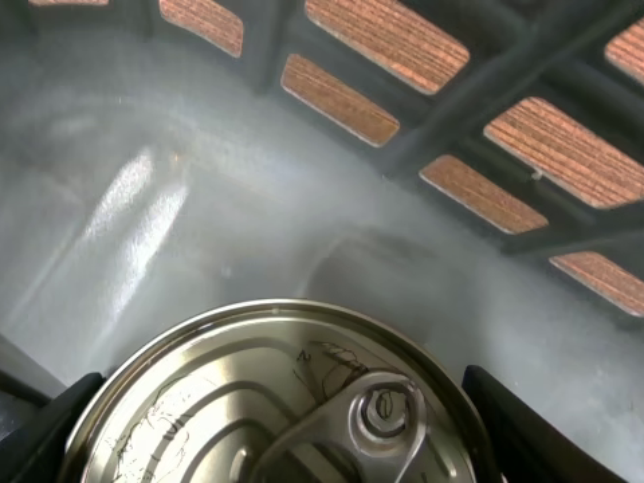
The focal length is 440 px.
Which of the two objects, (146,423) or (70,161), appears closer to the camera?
(146,423)

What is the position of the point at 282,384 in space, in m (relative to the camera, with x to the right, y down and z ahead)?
(-0.007, 0.025, 0.075)

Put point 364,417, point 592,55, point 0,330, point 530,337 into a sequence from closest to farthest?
point 592,55
point 364,417
point 0,330
point 530,337

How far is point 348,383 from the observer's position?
76 mm

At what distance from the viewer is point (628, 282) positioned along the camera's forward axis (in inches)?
3.62

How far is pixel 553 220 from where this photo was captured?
86 millimetres

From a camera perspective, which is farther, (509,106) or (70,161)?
(70,161)

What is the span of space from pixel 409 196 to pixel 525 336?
50 mm

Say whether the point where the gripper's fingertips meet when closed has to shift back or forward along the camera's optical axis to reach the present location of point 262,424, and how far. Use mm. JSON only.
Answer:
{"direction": "back", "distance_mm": 22}

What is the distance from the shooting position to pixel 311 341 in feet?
0.258

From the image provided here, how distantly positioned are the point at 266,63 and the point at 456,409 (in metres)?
0.074

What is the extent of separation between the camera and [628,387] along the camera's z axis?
0.120 metres

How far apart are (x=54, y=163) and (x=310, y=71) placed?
0.066m

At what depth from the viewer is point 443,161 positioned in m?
0.086

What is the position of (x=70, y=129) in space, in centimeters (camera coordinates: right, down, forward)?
(-6.1, -2.7, 10.0)

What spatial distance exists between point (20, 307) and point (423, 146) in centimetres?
9.7

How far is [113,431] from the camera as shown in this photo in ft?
0.230

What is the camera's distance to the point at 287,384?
0.075 m

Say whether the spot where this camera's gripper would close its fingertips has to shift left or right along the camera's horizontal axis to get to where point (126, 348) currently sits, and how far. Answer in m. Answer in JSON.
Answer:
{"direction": "left", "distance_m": 0.038}

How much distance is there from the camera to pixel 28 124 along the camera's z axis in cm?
9.7

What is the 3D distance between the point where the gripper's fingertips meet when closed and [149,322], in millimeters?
37

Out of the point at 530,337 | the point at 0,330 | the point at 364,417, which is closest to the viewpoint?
the point at 364,417

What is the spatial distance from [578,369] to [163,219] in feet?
0.377

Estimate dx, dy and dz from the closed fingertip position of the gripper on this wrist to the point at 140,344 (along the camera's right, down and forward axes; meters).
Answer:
(-0.035, -0.009, 0.007)

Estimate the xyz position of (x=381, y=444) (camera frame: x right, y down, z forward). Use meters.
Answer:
(0.010, 0.034, 0.073)

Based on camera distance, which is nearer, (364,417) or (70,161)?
(364,417)

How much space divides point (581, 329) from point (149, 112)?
12.1cm
